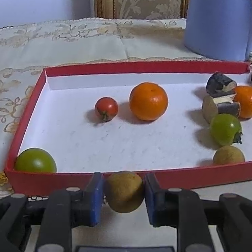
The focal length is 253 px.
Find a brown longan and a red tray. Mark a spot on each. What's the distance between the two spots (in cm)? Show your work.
Brown longan: at (125, 191), depth ≈ 13.3 cm
Red tray: at (166, 173), depth ≈ 18.6 cm
Offset in the image plane ≈ 3.1 cm
Depth offset = 18.6 - 13.3 = 5.3 cm
Distance = √(offset in the image plane² + depth offset²) = √(3.1² + 5.3²) = 6.1 cm
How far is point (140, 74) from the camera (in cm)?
34.3
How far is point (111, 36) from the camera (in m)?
0.528
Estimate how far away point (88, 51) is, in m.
0.460
